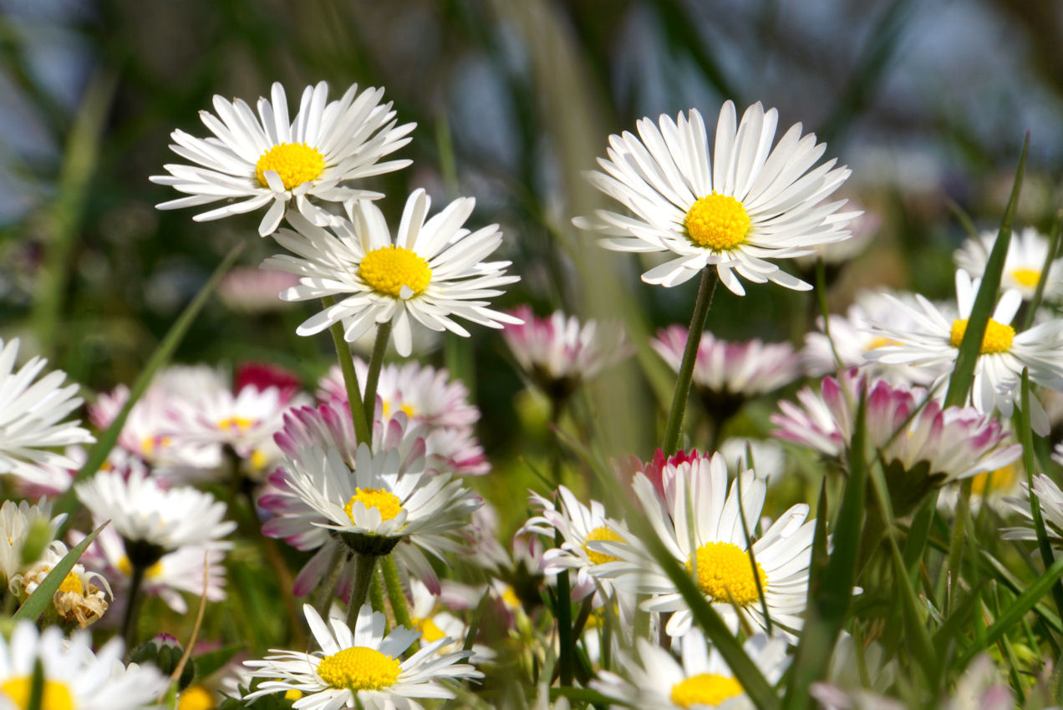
Which is farther out, the flower stem located at (689, 359) or the green grass blade located at (147, 378)?
the green grass blade

I'm wondering how far the daisy located at (719, 197) is from the yellow pollen disc located at (358, 670). Give it in centimeters.
5.2 centimeters

What's the z-distance of the green leaf located at (985, 297) from the camera, in centimeters?
12.5 centimeters

